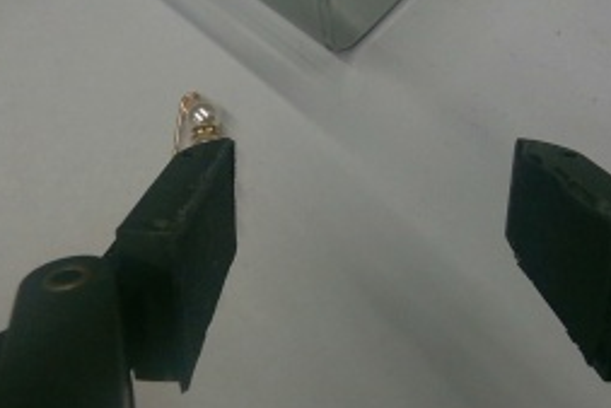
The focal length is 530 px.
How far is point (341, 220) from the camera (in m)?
0.17
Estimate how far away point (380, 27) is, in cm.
19.4
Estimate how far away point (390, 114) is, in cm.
18.0
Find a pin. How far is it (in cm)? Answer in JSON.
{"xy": [196, 119], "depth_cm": 18.5}
